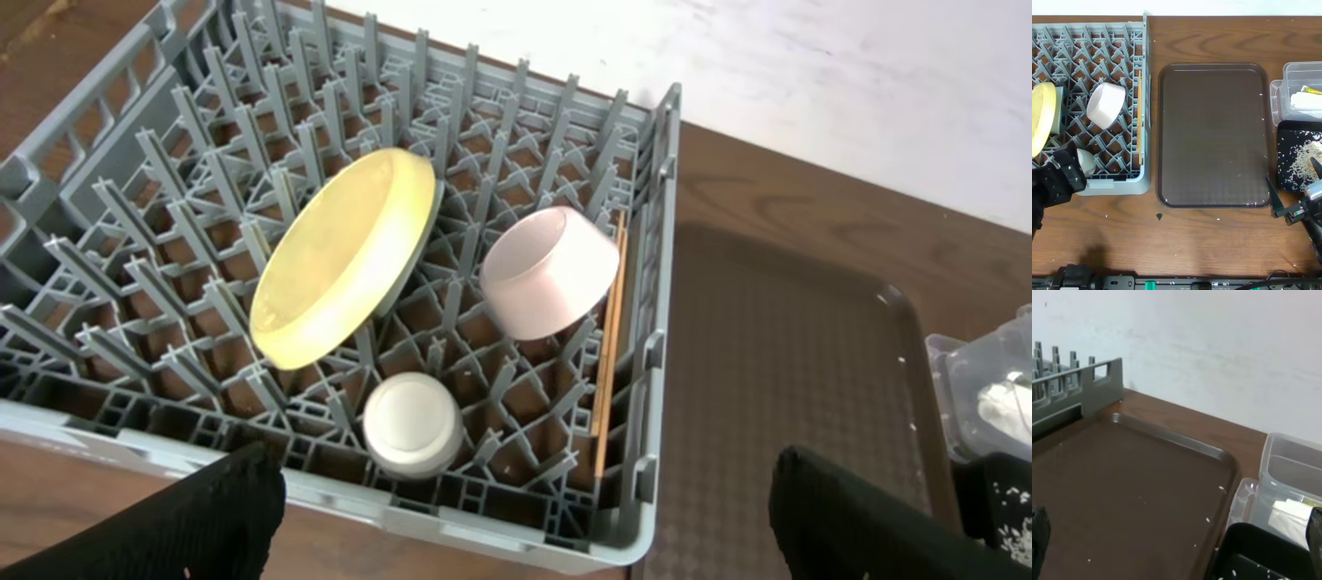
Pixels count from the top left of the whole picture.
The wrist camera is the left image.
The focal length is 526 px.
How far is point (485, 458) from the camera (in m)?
0.407
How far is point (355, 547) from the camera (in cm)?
38.1
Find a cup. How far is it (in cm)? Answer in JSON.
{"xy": [410, 423], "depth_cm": 32.6}
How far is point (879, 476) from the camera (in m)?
0.483
